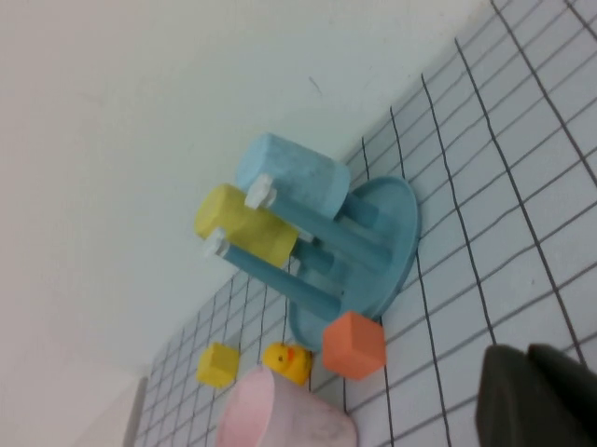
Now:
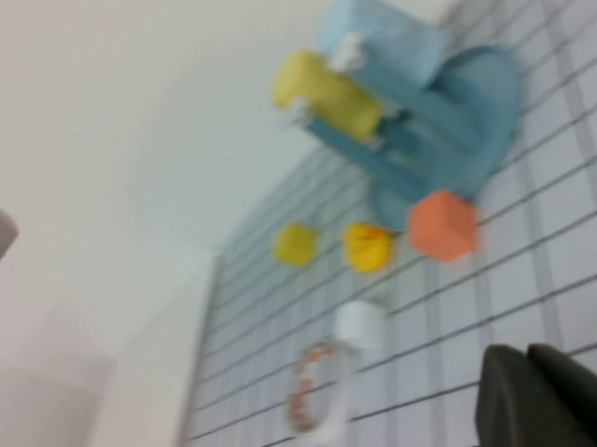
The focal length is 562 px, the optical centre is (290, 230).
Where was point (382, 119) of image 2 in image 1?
[298, 243]
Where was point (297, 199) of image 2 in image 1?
[221, 319]
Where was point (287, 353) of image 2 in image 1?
out of view
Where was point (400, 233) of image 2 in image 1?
[317, 352]
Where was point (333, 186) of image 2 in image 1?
[256, 305]
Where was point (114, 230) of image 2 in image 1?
[29, 355]
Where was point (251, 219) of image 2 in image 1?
[175, 339]
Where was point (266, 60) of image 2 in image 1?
[191, 187]
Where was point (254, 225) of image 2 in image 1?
[178, 346]
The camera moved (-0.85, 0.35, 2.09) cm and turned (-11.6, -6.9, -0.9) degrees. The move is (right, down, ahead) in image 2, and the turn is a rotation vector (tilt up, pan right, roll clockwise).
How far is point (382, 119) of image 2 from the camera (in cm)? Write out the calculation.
Match in image 1: (298, 243)
Lens distortion: small
Without the rotation = (298, 243) rotated by (11.6, 6.9, 0.9) degrees = (368, 128)
Disparity in x = 368 − 382 = -14 px
Pixels from centre = 368 − 290 = 78 px
Depth = (focal length × move right − pixels from centre × move ahead) ÷ disparity = (562 × (-0.85) − 78 × 2.09) ÷ (-14) = (-477.7 − 163.02) ÷ (-14) = -640.72 ÷ (-14) = 45.8 cm
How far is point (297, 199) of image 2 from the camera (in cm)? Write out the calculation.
Match in image 1: (221, 319)
Lens distortion: small
Without the rotation = (221, 319) rotated by (11.6, 6.9, 0.9) degrees = (289, 204)
Disparity in x = 289 − 297 = -8 px, too small to triangulate
Depth by eye ≈ 63.6 cm
